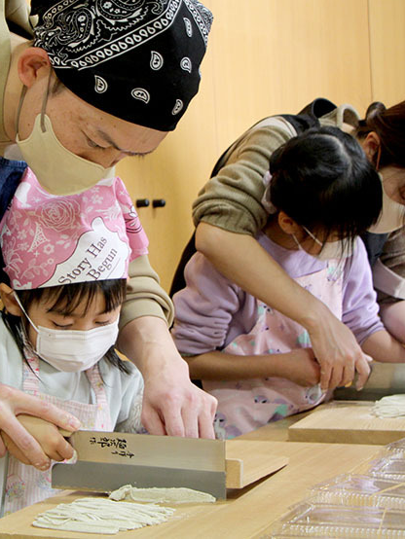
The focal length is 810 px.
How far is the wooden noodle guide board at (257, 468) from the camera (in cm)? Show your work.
Edges: (225, 461), (288, 461)
Physical span: about 9.9 cm
Span in pixels = 288 - 225 = 63 px
Depth = focal length * physical span / span in pixels = 810 * 9.9 / 63 = 127.3 cm
